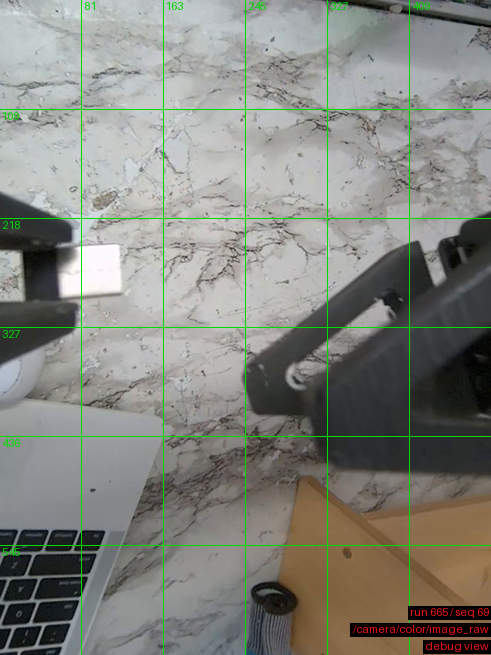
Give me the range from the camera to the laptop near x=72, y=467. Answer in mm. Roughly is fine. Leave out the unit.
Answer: 353
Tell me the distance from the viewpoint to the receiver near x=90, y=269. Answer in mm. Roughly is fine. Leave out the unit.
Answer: 104
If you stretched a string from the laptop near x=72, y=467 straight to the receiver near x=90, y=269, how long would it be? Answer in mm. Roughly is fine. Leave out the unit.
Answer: 286
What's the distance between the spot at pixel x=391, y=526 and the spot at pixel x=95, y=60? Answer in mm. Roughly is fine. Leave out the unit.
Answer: 426
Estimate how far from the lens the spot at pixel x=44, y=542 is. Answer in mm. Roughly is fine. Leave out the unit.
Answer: 363
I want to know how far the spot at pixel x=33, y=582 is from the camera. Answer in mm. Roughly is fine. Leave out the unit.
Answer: 369
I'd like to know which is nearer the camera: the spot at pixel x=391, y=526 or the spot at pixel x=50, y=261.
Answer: spot at pixel x=50, y=261
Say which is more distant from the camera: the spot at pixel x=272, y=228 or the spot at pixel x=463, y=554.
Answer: spot at pixel x=463, y=554
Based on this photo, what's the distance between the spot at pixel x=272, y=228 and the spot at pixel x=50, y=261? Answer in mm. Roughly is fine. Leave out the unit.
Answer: 278
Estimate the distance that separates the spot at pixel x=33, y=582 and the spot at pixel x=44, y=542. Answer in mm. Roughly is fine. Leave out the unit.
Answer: 31
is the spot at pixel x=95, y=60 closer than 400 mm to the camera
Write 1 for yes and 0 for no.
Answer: 1
